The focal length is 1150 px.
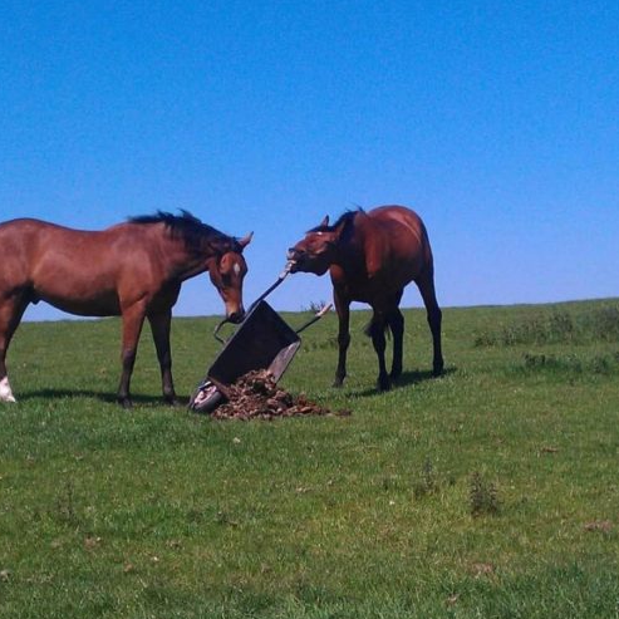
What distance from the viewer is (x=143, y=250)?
1458cm

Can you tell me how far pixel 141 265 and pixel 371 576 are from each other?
8.27 m

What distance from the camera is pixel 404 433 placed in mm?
11809

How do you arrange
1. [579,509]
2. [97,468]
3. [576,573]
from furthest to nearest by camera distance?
[97,468], [579,509], [576,573]

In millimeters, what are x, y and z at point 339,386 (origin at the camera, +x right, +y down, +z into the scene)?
(437, 1113, 16659)

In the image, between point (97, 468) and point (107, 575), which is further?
point (97, 468)

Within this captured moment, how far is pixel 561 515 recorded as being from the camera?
846 centimetres

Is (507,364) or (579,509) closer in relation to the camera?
(579,509)

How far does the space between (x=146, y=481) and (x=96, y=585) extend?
2849mm

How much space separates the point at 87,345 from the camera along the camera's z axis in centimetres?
2723

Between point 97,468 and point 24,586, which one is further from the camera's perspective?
point 97,468

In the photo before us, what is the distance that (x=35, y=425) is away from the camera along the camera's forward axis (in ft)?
41.0

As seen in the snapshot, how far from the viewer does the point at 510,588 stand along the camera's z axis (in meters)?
6.17

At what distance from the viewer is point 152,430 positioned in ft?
39.8

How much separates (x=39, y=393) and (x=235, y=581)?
957 cm

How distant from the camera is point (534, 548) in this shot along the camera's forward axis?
24.9ft

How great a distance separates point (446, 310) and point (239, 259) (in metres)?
25.1

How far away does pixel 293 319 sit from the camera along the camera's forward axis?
1336 inches

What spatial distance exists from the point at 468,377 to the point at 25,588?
33.1ft

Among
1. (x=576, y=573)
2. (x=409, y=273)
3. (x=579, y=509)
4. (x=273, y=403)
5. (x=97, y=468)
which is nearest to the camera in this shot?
(x=576, y=573)

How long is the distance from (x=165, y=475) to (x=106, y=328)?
21.8 meters

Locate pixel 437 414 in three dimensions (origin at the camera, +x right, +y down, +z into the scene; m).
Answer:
(1.46, 1.20, 13.08)

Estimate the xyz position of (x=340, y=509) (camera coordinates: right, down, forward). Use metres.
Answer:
(0.24, 1.55, 8.86)
